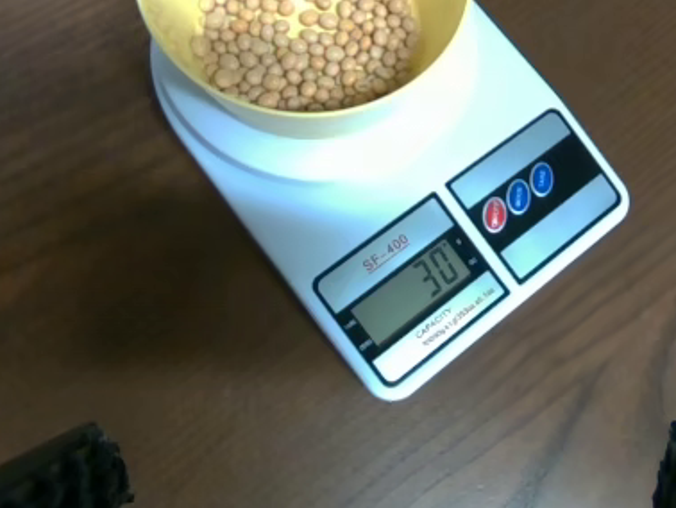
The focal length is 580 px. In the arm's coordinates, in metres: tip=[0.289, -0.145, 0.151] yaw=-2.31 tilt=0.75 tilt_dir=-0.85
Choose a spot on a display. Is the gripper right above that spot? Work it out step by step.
Display: pixel (415, 274)
Spot straight below the gripper: (356, 446)
Gap right in the image ≈ 0.023 m
Gap up in the image ≈ 0.070 m
Image right, in the arm's axes = (cos(yaw), sin(yaw)) = (cos(-2.31), sin(-2.31)) = (-0.674, -0.739)
Image up, in the arm's axes = (-sin(yaw), cos(yaw)) = (0.739, -0.674)
Move = gap right × image right + gap up × image up = 0.023 × (-0.674, -0.739) + 0.070 × (0.739, -0.674) = (0.036, -0.064) m
Goal = tip + move = (0.289, -0.145) + (0.036, -0.064) = (0.325, -0.209) m
Length of the move = √(0.036² + (-0.064)²) = 0.073 m
Lined up (within 0.02 m)? 0.073 ≥ 0.02, so no
